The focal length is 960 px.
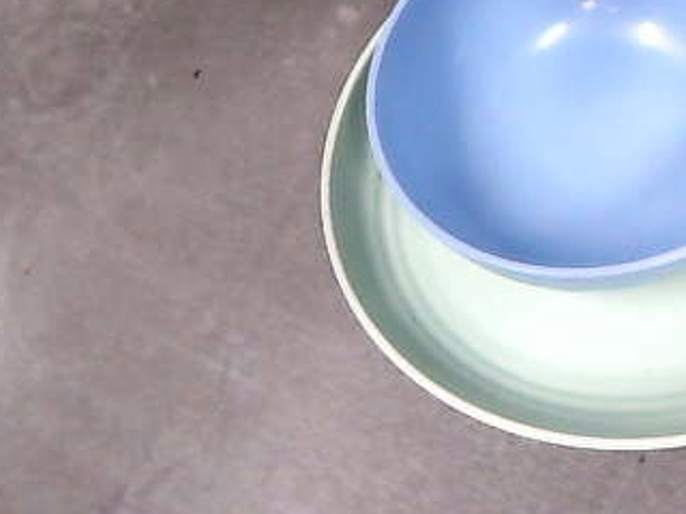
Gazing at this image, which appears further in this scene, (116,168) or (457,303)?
(116,168)

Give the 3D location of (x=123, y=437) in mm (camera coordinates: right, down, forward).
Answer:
(-83, 69, 361)

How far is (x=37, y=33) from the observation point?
1.497ft

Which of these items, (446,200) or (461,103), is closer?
(446,200)

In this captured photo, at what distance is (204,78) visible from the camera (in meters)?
0.415

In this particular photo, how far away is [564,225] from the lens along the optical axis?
0.337 m

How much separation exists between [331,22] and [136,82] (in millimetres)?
90

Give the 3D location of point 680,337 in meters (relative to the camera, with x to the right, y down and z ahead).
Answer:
(0.108, 0.026, 0.312)

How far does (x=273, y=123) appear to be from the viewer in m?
0.396

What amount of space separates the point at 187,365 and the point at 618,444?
6.37 inches

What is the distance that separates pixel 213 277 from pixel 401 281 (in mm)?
78

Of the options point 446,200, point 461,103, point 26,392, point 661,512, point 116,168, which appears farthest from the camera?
point 116,168

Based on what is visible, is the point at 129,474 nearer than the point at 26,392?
Yes

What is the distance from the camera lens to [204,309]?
0.372 metres

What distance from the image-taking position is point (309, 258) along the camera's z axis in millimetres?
368

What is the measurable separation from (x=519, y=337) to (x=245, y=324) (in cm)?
10.3

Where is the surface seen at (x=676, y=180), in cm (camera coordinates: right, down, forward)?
(11.2, -2.5, 33.2)

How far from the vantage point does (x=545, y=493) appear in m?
0.307

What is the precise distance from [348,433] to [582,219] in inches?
4.31

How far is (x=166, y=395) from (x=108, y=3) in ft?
0.636

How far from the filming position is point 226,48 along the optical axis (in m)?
0.418

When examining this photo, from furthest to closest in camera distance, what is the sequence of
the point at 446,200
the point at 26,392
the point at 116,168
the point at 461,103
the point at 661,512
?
the point at 116,168
the point at 26,392
the point at 461,103
the point at 446,200
the point at 661,512

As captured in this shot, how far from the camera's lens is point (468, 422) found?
324mm
